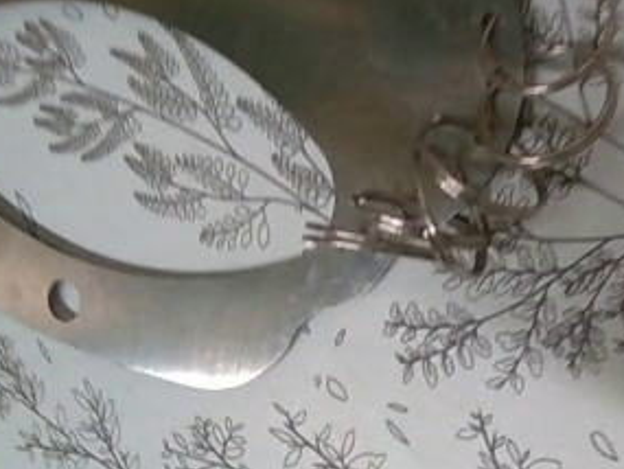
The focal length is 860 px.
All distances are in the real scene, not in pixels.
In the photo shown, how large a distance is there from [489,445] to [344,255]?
1.67 inches

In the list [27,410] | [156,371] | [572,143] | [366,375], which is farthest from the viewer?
[27,410]

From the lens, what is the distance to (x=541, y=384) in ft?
0.452

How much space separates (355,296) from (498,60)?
0.161ft

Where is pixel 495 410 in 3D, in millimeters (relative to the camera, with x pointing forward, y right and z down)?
(142, 31, 30)

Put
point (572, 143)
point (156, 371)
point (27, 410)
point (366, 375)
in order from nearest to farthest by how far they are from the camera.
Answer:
1. point (572, 143)
2. point (366, 375)
3. point (156, 371)
4. point (27, 410)

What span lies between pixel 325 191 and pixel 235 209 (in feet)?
0.066

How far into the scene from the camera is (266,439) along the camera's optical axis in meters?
0.168

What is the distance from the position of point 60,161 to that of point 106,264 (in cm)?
2.5

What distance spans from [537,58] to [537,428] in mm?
61

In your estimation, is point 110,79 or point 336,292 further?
point 110,79

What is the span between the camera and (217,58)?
0.170 meters

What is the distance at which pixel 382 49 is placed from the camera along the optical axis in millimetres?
150

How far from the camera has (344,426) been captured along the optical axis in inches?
6.24

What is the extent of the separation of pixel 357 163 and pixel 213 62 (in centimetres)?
3.8

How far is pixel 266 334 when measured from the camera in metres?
0.167

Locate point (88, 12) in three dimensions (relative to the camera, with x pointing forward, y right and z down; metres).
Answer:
(0.188, -0.045, -0.046)

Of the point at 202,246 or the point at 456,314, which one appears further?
the point at 202,246

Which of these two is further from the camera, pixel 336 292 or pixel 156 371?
pixel 156 371

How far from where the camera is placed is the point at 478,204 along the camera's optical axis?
0.142 metres

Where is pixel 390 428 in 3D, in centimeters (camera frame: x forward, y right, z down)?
(15.3, 1.4, 3.5)

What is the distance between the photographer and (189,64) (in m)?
0.174

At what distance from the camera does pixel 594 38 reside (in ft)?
0.429
